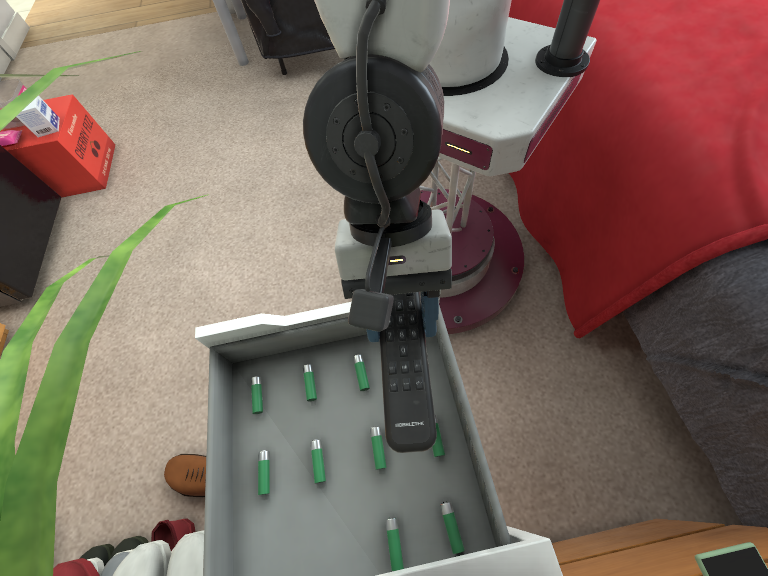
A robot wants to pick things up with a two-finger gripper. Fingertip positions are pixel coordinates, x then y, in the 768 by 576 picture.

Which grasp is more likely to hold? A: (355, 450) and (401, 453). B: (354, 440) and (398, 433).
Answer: A

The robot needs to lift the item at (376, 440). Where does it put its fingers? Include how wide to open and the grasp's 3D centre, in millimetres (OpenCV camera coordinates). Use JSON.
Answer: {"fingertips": [[361, 449], [394, 448]], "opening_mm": 42, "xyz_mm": [-8, 206, 487]}

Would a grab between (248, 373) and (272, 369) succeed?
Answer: No

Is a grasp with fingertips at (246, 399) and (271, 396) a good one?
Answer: Yes

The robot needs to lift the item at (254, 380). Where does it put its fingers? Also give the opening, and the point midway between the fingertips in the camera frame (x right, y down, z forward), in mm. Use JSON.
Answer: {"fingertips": [[246, 398], [270, 393]], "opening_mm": 34, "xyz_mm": [-174, 150, 532]}

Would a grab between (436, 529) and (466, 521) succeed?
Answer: Yes

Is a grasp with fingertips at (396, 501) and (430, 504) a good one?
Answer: No

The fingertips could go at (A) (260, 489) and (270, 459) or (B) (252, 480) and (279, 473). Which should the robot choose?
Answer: B

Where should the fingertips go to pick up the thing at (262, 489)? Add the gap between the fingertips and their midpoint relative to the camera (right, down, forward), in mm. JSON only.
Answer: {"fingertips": [[252, 475], [279, 470]], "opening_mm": 34, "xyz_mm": [-149, 234, 484]}

